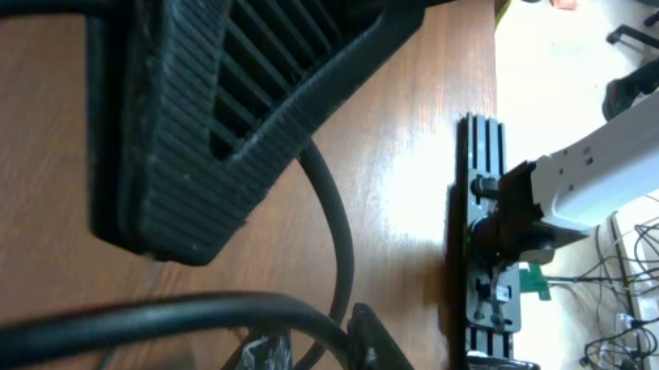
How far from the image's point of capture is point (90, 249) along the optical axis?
1.465 ft

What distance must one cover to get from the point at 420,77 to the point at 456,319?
1.179 feet

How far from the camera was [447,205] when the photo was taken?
22.41 inches

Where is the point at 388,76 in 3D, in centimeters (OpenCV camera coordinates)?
(9.0, -16.5, 64.1)

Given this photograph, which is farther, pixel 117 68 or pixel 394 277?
pixel 394 277

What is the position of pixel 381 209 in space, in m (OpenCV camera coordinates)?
(0.066, 0.032, 0.544)

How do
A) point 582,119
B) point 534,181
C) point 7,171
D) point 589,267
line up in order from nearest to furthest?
point 534,181 < point 7,171 < point 589,267 < point 582,119

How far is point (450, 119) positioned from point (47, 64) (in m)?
0.55

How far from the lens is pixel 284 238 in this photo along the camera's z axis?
1.635ft

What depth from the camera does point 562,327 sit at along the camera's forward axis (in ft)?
5.01

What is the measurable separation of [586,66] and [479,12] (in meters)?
1.77

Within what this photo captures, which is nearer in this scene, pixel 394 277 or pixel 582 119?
pixel 394 277

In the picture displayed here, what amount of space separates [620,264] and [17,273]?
1911 millimetres

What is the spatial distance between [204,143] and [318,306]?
0.44 m

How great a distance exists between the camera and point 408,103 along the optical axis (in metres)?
0.63

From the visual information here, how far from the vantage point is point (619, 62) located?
87.71 inches

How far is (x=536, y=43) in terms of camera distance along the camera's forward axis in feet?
7.00

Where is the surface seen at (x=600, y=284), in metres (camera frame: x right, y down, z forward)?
(1.047, 0.383, 1.636)

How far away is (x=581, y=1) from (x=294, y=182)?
2.58 metres

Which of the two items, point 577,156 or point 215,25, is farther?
point 577,156

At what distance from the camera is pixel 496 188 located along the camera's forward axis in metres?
0.56

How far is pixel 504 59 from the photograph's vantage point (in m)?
2.02

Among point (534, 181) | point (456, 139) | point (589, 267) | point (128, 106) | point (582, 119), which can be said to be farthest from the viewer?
point (582, 119)
